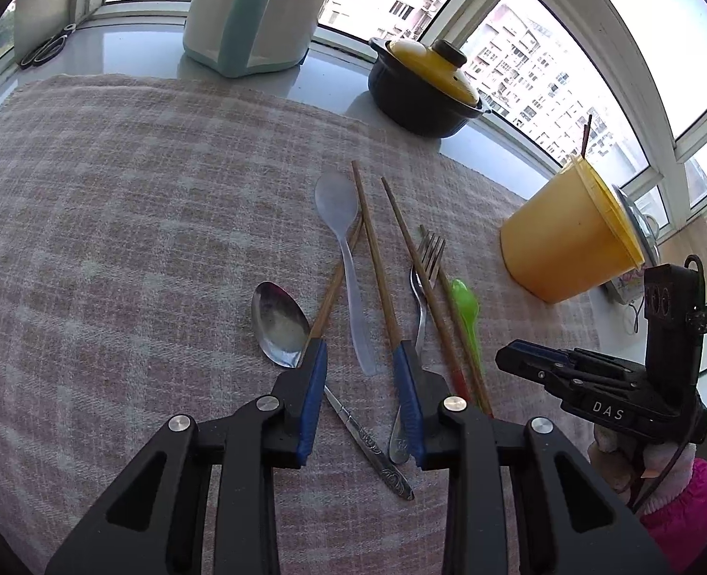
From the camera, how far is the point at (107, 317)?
Around 4.8 inches.
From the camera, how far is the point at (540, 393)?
Around 9.7 inches.
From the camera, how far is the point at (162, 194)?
Around 6.5 inches.
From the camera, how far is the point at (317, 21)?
Around 9.8 inches.
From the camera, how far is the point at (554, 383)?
Around 5.9 inches.
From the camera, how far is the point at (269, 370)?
Around 6.1 inches.
